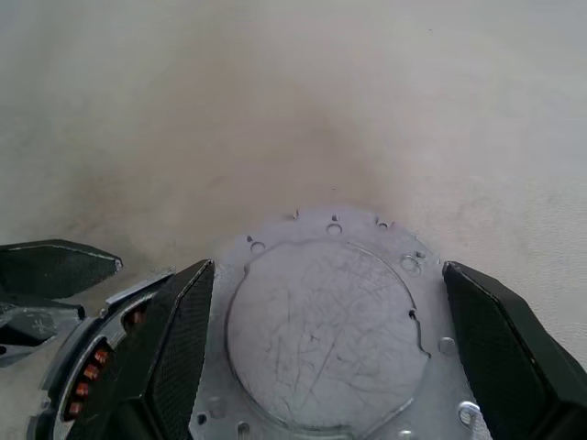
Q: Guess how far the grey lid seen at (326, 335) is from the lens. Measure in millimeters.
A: Around 90 mm.
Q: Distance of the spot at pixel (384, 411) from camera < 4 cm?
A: Nope.
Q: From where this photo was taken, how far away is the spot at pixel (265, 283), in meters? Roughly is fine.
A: Around 0.10 m.
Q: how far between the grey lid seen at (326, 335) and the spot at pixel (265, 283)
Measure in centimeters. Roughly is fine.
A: Around 2 cm.
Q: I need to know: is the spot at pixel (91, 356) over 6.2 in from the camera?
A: Nope.
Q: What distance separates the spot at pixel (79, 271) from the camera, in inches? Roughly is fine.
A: Around 6 in.
